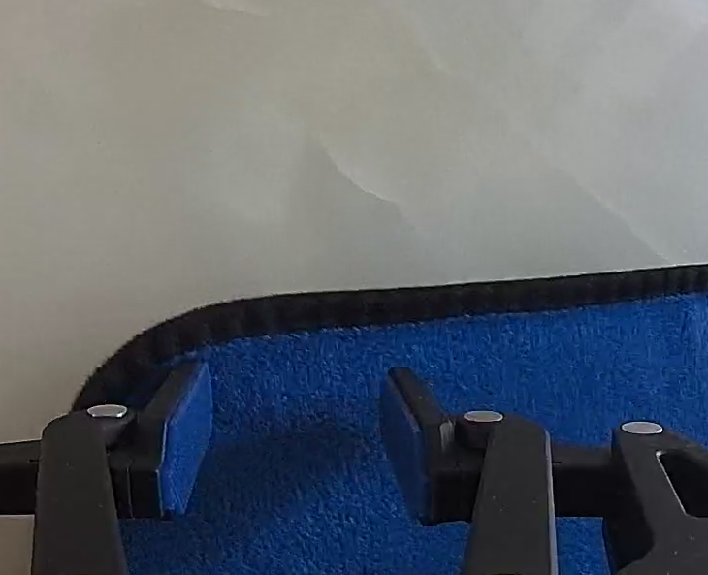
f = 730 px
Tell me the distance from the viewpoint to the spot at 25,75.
About 19.9 cm

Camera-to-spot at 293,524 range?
About 15.8 cm

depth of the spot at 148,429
About 10.0 cm

